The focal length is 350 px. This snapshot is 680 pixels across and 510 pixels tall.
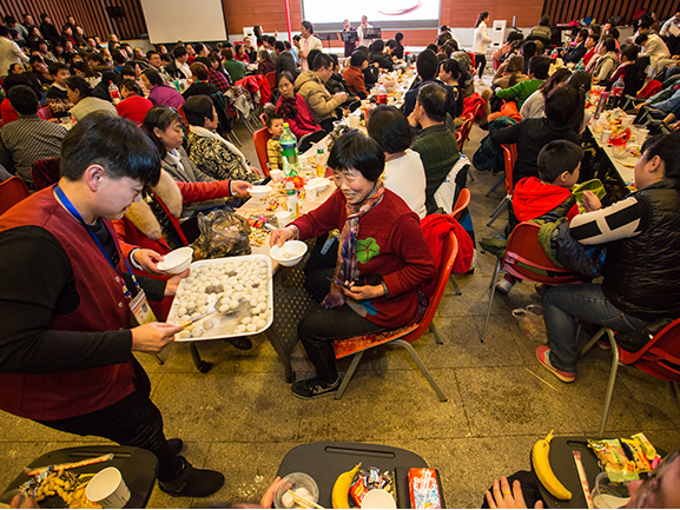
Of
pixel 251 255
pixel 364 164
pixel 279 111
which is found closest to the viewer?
pixel 364 164

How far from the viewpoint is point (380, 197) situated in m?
1.68

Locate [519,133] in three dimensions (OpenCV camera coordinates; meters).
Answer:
(1.64, -1.11, 3.10)

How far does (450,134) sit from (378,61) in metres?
6.77

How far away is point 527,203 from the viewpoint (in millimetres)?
2317

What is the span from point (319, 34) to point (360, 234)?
15.5 metres

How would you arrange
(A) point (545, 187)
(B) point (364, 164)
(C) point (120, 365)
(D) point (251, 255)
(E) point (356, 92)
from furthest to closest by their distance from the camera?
(E) point (356, 92)
(A) point (545, 187)
(D) point (251, 255)
(B) point (364, 164)
(C) point (120, 365)

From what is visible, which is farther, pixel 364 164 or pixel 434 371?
pixel 434 371

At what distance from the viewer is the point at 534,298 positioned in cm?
285

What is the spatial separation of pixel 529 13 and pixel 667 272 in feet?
51.8

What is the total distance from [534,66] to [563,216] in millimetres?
3498

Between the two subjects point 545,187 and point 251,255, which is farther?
point 545,187

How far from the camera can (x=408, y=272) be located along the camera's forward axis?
1.66m

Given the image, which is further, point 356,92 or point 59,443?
point 356,92

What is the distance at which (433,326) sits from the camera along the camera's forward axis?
2510mm

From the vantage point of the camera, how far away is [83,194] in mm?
1126

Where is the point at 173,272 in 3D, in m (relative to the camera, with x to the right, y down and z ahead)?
(-0.77, 0.08, 1.64)

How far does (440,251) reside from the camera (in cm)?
183

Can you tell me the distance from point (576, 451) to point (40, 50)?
1377cm

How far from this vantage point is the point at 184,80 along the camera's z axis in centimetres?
766

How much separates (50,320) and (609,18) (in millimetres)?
17817

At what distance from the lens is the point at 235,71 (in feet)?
25.5

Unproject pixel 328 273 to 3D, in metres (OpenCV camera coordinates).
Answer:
(-0.07, 0.12, 2.30)
